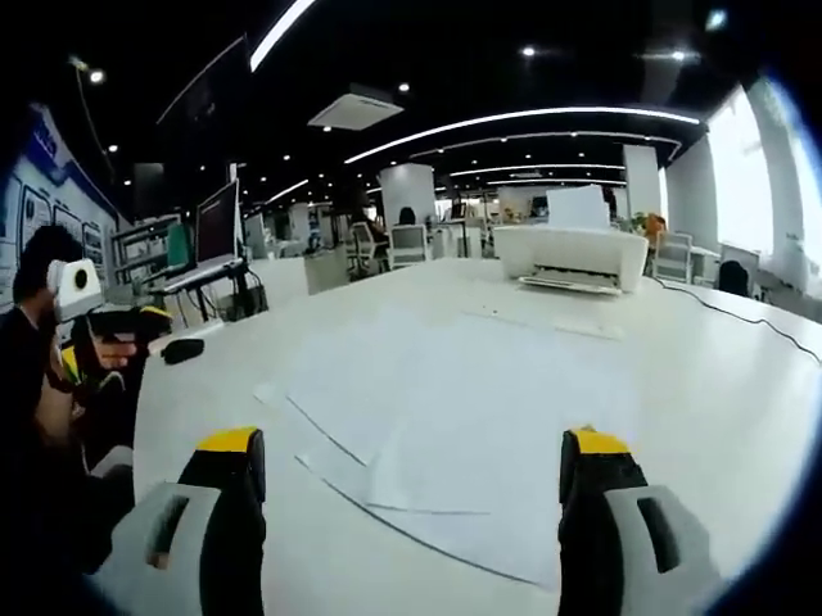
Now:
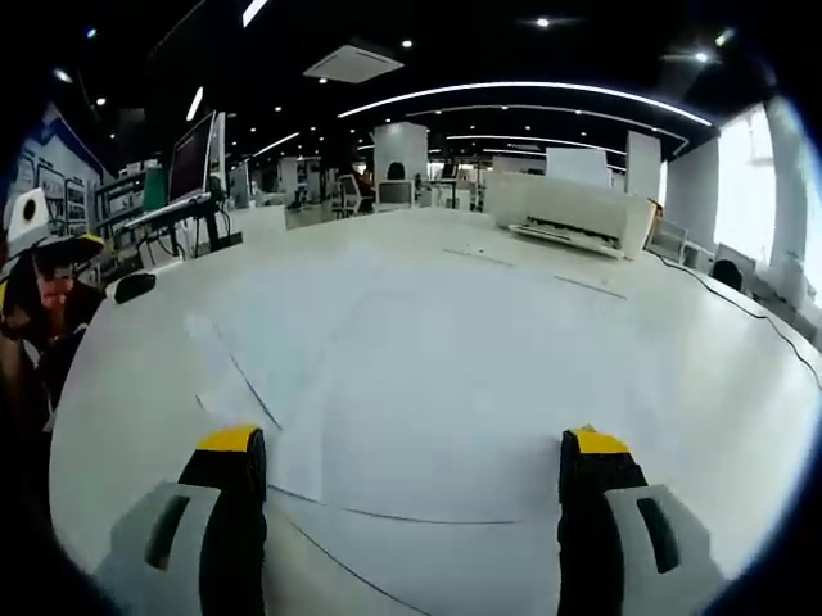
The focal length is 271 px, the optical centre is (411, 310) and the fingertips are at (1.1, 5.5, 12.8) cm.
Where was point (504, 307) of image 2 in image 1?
[517, 365]
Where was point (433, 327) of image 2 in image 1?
[465, 388]
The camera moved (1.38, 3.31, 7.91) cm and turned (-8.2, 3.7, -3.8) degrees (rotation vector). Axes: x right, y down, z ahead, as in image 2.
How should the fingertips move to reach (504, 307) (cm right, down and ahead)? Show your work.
In image 1: (517, 365)
Lens distortion: too large to triangulate
Depth by eye ≈ 24.5 cm
Right of the camera ≈ 8.7 cm
Down from the camera ≈ -0.3 cm
Offset = (right, down, depth) − fingertips = (8.7, -0.3, 24.5) − (1.1, 5.5, 12.8) = (7.6, -5.8, 11.7) cm
Would the fingertips close on that exact spot? no
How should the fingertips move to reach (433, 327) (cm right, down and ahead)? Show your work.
In image 1: (465, 388)
Lens distortion: too large to triangulate
Depth by eye ≈ 21.3 cm
Right of the camera = (x − centre x) × depth / focal length = (433 − 411) × 21.3 / 271 = 1.7 cm
Down from the camera = (y − centre y) × depth / focal length = (327 − 310) × 21.3 / 271 = 1.3 cm
Offset = (right, down, depth) − fingertips = (1.7, 1.3, 21.3) − (1.1, 5.5, 12.8) = (0.6, -4.2, 8.5) cm
Would the fingertips close on that exact spot? no
